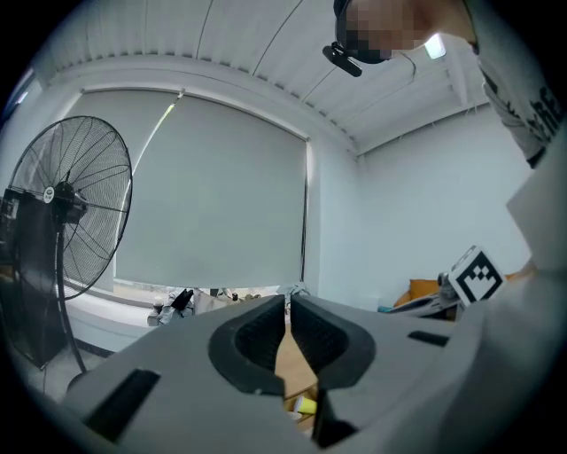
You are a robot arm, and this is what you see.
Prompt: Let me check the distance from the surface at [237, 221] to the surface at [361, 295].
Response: Looks like 2.01 m.

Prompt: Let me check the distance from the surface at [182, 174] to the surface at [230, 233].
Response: Looks like 0.68 m.

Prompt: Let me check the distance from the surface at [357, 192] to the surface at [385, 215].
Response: Looks like 0.57 m.

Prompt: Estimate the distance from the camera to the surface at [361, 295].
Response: That's 1.73 m.

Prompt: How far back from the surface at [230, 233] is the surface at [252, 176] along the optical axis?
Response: About 0.17 m further away.

